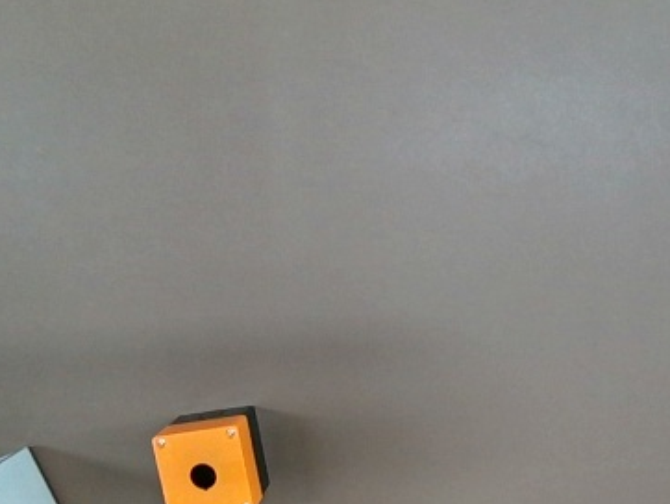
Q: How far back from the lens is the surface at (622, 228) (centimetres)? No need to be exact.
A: approximately 59 cm
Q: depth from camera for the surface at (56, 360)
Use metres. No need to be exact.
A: approximately 0.67 m
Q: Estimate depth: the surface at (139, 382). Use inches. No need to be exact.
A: approximately 26 in
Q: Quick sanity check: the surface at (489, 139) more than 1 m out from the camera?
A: no
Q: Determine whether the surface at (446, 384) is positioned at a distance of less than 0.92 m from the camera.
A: yes
